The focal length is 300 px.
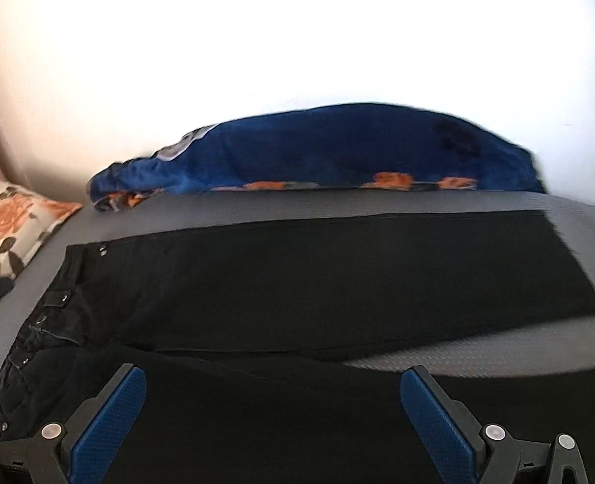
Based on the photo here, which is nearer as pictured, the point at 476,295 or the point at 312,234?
the point at 476,295

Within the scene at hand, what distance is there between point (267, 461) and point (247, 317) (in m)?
0.14

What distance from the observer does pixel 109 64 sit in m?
0.47

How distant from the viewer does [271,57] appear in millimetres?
427

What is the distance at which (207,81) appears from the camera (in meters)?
0.47

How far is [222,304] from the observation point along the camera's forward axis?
29.8cm

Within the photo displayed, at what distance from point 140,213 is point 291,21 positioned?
1.395ft

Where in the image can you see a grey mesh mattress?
(516, 344)

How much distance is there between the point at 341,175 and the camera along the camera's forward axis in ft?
1.41

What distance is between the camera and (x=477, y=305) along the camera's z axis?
0.25 m

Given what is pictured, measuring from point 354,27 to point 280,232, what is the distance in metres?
0.33

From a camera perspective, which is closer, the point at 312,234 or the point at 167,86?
the point at 312,234

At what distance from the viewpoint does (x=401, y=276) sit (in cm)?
29.5

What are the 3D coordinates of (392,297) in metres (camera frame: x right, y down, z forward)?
(0.090, 0.050, 0.277)

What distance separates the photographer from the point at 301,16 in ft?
1.22

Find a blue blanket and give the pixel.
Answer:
(344, 152)

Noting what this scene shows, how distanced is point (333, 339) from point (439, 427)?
17.9cm

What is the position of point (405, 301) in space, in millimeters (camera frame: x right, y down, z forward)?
(102, 53, 270)

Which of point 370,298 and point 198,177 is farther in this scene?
point 198,177
